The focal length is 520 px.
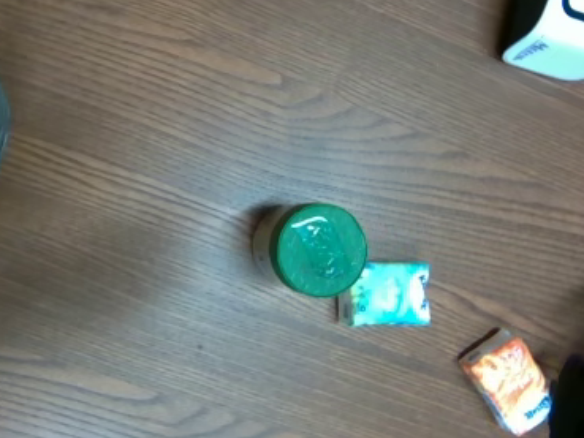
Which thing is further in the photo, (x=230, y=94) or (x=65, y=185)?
(x=230, y=94)

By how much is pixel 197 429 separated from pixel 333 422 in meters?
0.117

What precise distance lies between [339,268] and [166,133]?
0.177m

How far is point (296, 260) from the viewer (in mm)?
354

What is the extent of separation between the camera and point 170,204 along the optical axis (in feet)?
1.355

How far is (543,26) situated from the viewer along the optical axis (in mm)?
443

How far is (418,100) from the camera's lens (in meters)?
0.474

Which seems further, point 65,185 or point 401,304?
point 401,304

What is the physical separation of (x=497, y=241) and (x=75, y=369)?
385 mm

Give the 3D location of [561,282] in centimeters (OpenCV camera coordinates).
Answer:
(24.9, 5.9, 51.2)

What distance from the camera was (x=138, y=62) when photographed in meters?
0.407

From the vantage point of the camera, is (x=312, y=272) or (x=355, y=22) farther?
(x=355, y=22)

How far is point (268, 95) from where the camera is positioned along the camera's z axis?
437 millimetres

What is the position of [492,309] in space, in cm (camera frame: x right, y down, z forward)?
(18.0, 8.2, 49.2)

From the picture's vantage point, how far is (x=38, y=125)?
385 mm

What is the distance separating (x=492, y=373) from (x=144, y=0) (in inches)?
16.96

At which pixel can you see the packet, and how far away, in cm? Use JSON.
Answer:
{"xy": [508, 383], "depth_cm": 46.4}

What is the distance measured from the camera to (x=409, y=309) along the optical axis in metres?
0.435
